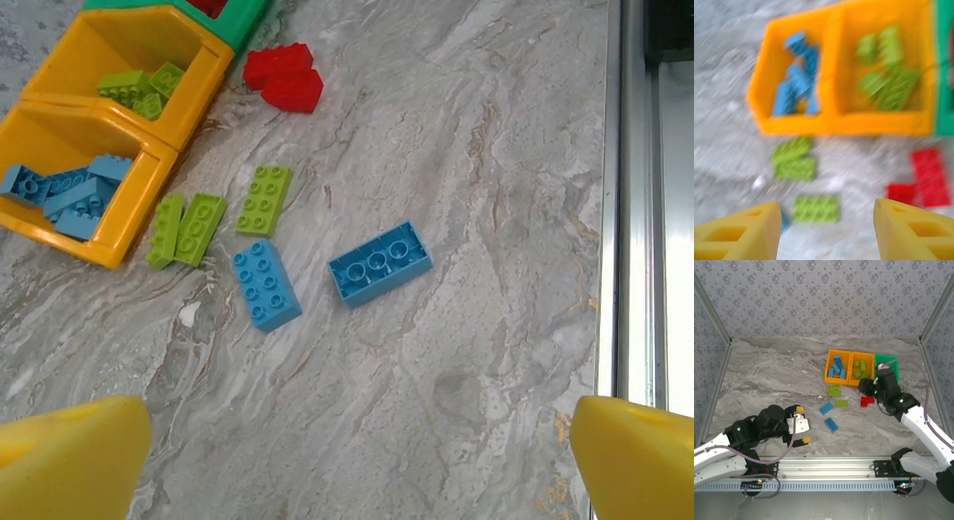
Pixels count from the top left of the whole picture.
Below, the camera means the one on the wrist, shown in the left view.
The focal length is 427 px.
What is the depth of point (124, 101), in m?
0.461
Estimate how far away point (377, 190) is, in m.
0.333
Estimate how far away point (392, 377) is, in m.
0.274
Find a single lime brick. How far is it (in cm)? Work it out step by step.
Position in the image: (264, 198)
Endpoints: (251, 236), (276, 166)
Size in pixels = √((276 - 251)² + (236 - 166)²) = 74 px
Physical size ≈ 6.5 cm
Distance from the camera = focal length × physical size / size in pixels = 427 × 6.5 / 74 = 37.5 cm
